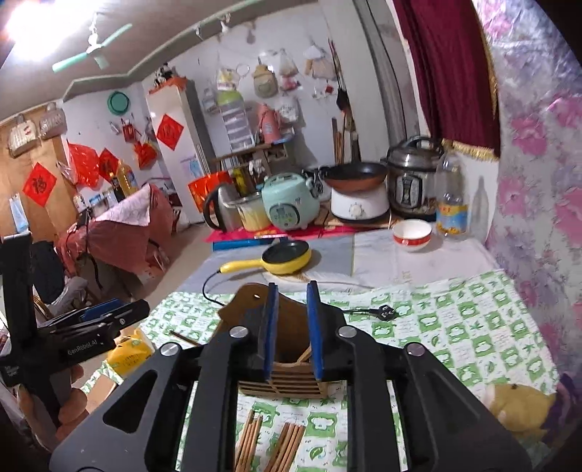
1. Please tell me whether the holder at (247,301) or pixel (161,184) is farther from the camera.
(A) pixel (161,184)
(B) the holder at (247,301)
A
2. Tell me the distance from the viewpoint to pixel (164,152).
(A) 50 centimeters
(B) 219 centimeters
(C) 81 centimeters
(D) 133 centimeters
B
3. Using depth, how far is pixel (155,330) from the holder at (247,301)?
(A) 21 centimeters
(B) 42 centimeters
B
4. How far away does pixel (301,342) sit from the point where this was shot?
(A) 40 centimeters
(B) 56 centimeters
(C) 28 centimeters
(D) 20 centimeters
C
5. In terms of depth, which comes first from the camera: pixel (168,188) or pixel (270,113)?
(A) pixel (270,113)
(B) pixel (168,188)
A
